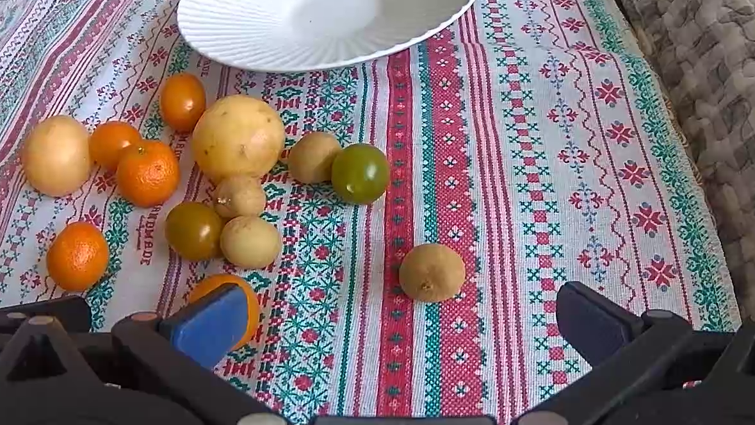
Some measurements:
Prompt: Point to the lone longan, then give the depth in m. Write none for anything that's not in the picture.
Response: [433, 270], 0.19 meters

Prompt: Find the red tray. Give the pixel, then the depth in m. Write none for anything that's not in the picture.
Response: none

